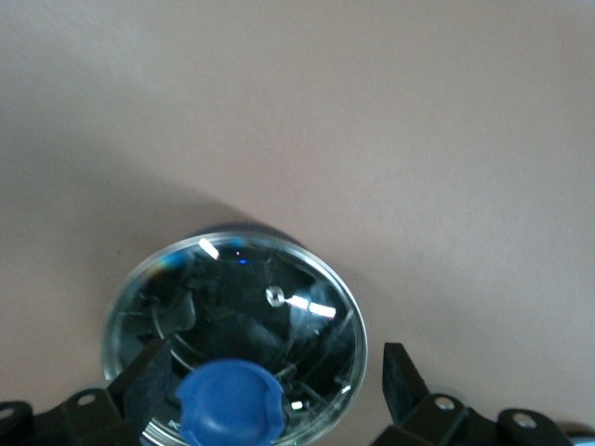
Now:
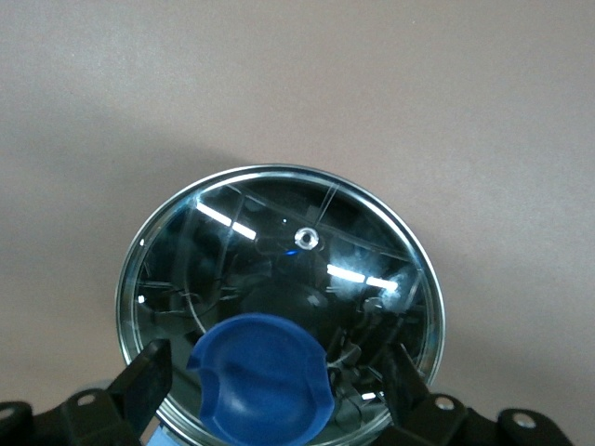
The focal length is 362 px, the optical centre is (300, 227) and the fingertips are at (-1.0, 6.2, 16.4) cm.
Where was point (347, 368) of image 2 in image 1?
[284, 383]
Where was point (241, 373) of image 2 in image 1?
[216, 400]
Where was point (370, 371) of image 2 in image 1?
[301, 385]
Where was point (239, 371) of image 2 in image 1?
[214, 399]
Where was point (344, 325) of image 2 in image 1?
[287, 349]
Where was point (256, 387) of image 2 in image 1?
[226, 411]
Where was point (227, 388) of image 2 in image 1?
[204, 411]
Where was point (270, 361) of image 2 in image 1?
[239, 393]
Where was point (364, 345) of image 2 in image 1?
[300, 364]
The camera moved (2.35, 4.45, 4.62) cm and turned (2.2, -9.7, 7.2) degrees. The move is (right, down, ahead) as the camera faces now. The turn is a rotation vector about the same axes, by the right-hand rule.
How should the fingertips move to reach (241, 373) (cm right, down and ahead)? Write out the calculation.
Same point in image 1: (216, 400)
Lens distortion: small
Corrected for the turn = (216, 400) rotated by (-2.2, 9.7, -7.2) degrees = (301, 419)
Disparity in x = 301 − 241 = 60 px
Pixels from centre = 301 − 300 = 1 px
Depth = (focal length × move right − pixels from centre × move ahead) / disparity = (362 × 2.35 − 1 × 4.62) / 60 = (850.7 − 4.62) / 60 = 846.08 / 60 = 14.1 cm
Right of the camera = (x − centre x) × depth / focal length = (241 − 300) × 14.1 / 362 = -2.3 cm
Down from the camera = (y − centre y) × depth / focal length = (373 − 227) × 14.1 / 362 = 5.7 cm
From the fingertips = (right, down, depth) − fingertips = (-2.3, 5.7, 14.1) − (-1.0, 6.2, 16.4) = (-1.3, -0.5, -2.3) cm
Would closing now pinch that exact spot? yes
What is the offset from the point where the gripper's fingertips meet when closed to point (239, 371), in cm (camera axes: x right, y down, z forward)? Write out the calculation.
Same point in image 1: (214, 399)
Lens distortion: small
Corrected for the turn = (214, 399) rotated by (-2.2, 9.7, -7.2) degrees = (298, 418)
Disparity in x = 298 − 239 = 59 px
Pixels from centre = 298 − 300 = -2 px
Depth = (focal length × move right − pixels from centre × move ahead) / disparity = (362 × 2.35 − (-2) × 4.62) / 59 = (850.7 − (-9.24)) / 59 = 859.94 / 59 = 14.6 cm
Right of the camera = (x − centre x) × depth / focal length = (239 − 300) × 14.6 / 362 = -2.5 cm
Down from the camera = (y − centre y) × depth / focal length = (371 − 227) × 14.6 / 362 = 5.8 cm
From the fingertips = (right, down, depth) − fingertips = (-2.5, 5.8, 14.6) − (-1.0, 6.2, 16.4) = (-1.5, -0.4, -1.8) cm
Would closing now pinch that exact spot? yes
